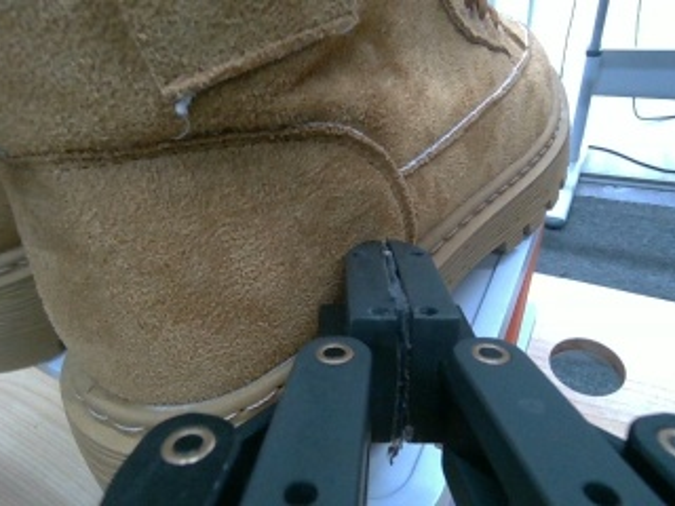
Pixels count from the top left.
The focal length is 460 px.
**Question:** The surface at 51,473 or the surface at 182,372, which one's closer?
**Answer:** surface at 182,372

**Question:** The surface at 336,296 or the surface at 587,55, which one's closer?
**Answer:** surface at 336,296

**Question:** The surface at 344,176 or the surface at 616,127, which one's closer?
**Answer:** surface at 344,176

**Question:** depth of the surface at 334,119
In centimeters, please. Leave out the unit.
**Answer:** 11.0

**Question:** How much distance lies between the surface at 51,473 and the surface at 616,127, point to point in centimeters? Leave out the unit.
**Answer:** 198.1

